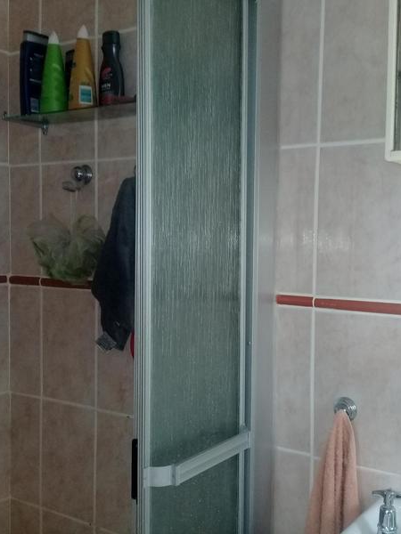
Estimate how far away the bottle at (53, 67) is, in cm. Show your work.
Endpoints: (55, 32), (49, 113)
Real size ≈ 19.7 cm
Size in pixels = √((55 − 49)² + (113 − 32)²) = 81 px
Focal length ≈ 640 px
Distance from the camera = focal length × real size / size in pixels = 640 × 19.7 / 81 = 155.7 cm
